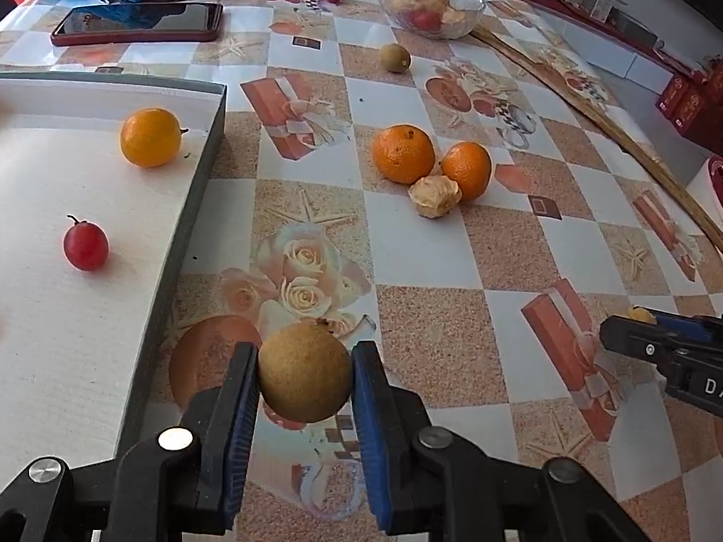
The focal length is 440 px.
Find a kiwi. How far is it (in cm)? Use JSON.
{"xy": [303, 365], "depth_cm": 10.5}
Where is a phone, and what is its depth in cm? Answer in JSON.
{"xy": [134, 22], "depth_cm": 34.5}
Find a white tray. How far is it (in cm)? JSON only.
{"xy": [50, 369], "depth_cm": 16.1}
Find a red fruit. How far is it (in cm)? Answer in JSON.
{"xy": [86, 244], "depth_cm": 18.4}
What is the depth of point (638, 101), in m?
1.859
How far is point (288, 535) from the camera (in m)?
0.140
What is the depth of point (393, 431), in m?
0.082
